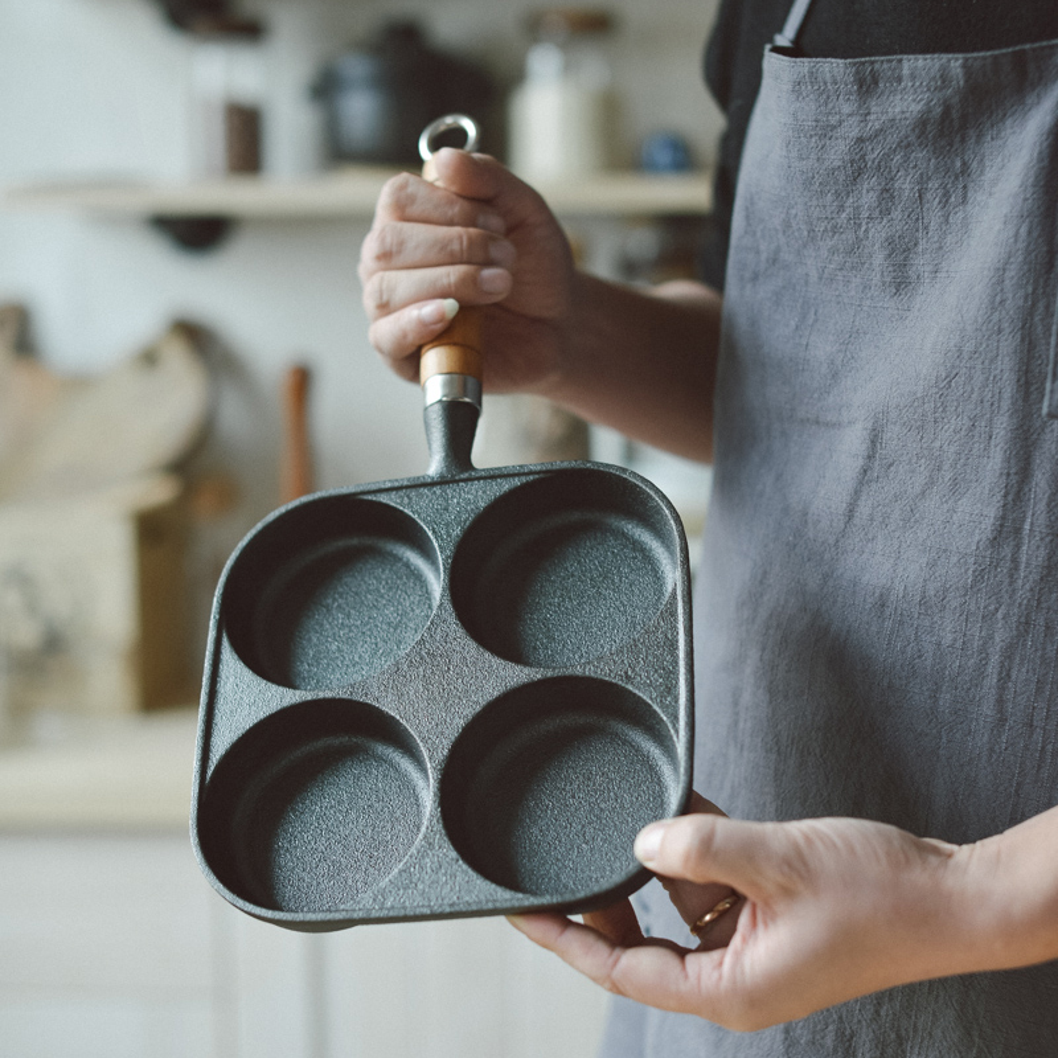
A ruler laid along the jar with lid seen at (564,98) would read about 0.6 ft.
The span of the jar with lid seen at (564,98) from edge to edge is 0.3 ft.
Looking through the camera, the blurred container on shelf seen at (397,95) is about 5.1 ft away.
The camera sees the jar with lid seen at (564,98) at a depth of 5.2 ft.
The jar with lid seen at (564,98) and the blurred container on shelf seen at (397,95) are 0.6 ft apart.
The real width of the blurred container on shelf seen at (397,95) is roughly 0.5 ft.
